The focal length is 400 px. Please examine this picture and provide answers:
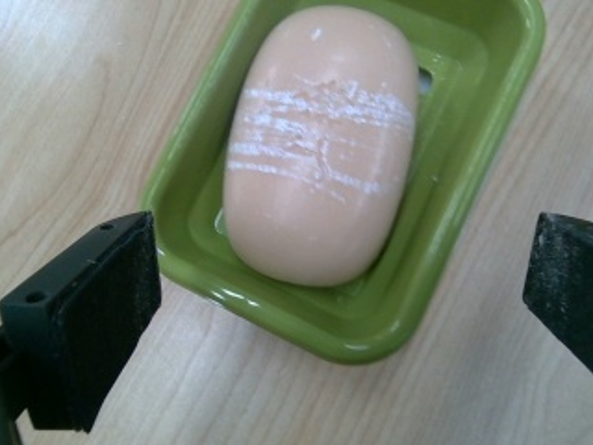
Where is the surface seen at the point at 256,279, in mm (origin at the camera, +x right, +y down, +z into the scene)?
(-13, 19, 136)

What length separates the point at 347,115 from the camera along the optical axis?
12.1 centimetres

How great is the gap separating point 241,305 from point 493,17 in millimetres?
126

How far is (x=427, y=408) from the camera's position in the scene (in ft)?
0.464

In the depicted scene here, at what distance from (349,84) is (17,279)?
0.152m

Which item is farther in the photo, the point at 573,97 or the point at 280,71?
the point at 573,97

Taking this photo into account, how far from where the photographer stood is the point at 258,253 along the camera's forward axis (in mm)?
125

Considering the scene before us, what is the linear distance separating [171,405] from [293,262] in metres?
0.078

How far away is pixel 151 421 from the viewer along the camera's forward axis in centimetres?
15.2

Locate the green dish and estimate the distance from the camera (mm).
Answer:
(480, 175), 116 mm

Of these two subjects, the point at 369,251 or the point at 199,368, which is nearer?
the point at 369,251

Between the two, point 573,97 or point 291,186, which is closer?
point 291,186

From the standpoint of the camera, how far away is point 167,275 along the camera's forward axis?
124mm

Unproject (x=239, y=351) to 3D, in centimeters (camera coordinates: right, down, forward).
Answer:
(-2.1, 4.8, 15.1)

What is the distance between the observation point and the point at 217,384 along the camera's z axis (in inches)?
5.93

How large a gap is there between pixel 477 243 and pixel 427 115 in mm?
51

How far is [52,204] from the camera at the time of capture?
16.8 centimetres

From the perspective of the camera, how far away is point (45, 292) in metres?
0.063
